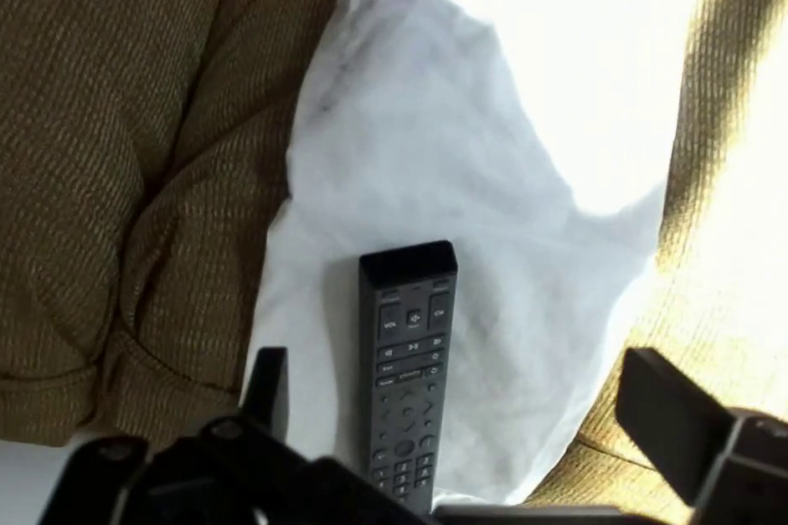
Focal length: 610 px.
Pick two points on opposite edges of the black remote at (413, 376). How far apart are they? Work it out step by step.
Actual span ≈ 4.4 cm
Edges: (360, 376), (445, 376)
Apparent span = 445 - 360 = 85 px
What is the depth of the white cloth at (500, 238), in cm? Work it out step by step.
Actual span ≈ 18.0 cm
Edges: (285, 202), (652, 265)
Apparent span = √((652 - 285)² + (265 - 202)²) = 372 px
Depth = focal length · actual span / apparent span = 610 · 18.0 / 372 = 29.5 cm
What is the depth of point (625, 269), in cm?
29.8
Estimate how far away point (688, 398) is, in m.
0.13
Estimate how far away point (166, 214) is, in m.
0.31
